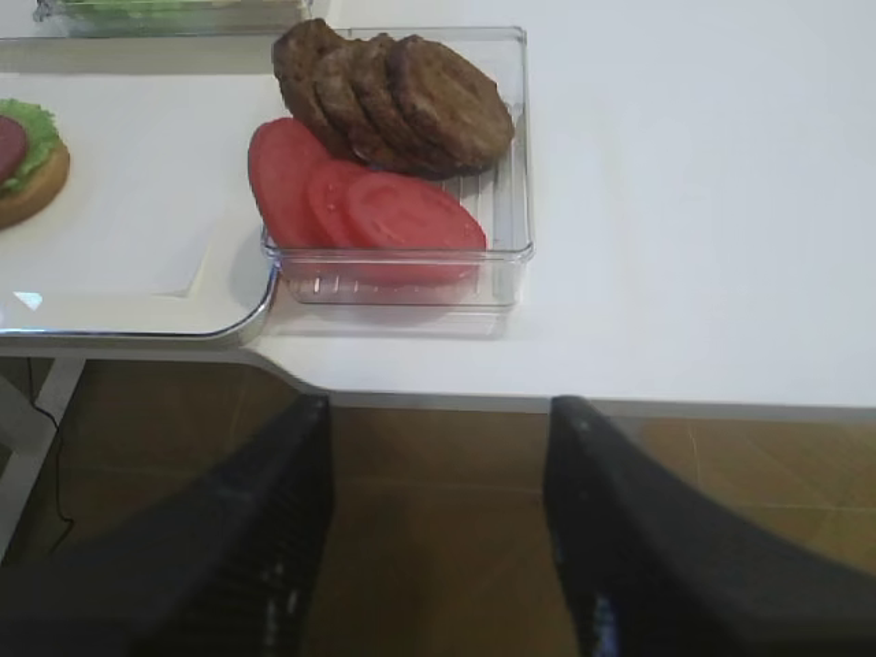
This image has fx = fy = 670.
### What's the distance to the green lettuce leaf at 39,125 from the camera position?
From the lens, the green lettuce leaf at 39,125 is about 0.42 meters away.

